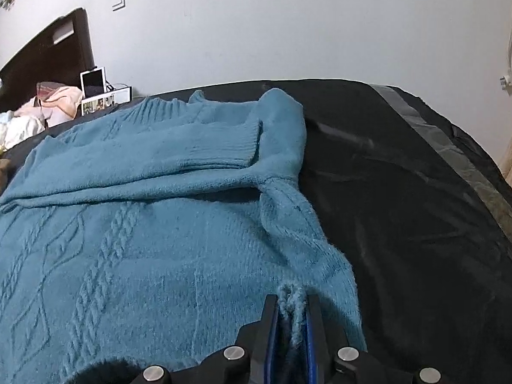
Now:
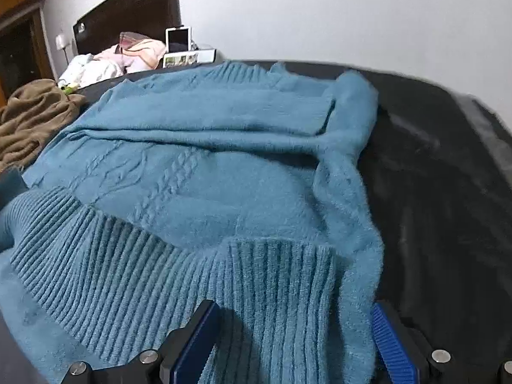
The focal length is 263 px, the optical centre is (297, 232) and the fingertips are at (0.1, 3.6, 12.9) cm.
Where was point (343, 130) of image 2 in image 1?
[277, 153]
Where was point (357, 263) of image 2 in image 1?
[332, 290]
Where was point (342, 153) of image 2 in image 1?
[283, 179]
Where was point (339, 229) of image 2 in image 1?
[301, 259]
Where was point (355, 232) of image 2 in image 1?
[319, 260]
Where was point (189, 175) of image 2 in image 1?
[131, 233]
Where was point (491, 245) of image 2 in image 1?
[447, 233]
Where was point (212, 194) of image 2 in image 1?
[160, 251]
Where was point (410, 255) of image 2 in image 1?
[373, 266]
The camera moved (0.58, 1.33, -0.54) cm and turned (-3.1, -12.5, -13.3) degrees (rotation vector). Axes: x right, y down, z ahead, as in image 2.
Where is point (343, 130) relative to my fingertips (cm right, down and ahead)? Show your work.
In image 1: (277, 153)
Lens distortion: too large to triangulate
Depth by eye ≈ 22.2 cm
Right of the camera ≈ 4.2 cm
Down from the camera ≈ -9.2 cm
From the fingertips = (right, down, depth) - fingertips = (4.2, -9.2, 22.2) - (0.1, 3.6, 12.9) = (4.1, -12.8, 9.3) cm
Between the fingers? no
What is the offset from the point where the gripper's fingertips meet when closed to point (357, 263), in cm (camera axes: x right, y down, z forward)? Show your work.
In image 1: (332, 290)
Lens distortion: small
With the camera's turn undone = (332, 290) rotated by (3.1, 12.5, 13.3) degrees = (378, 291)
Parallax in y = 291 - 263 = 28 px
Pixels from centre = 291 - 232 = 59 px
Depth = (focal length × move down - pixels from centre × move ahead) / parallax = (263 × 1.33 - 59 × (-0.54)) / 28 = (349.79 - (-31.86)) / 28 = 381.65 / 28 = 13.6 cm
Right of the camera = (x - centre x) × depth / focal length = (357 - 297) × 13.6 / 263 = 3.1 cm
Down from the camera = (y - centre y) × depth / focal length = (263 - 232) × 13.6 / 263 = 1.6 cm
From the fingertips = (right, down, depth) - fingertips = (3.1, 1.6, 13.6) - (0.1, 3.6, 12.9) = (3.0, -2.0, 0.7) cm
Between the fingers? maybe
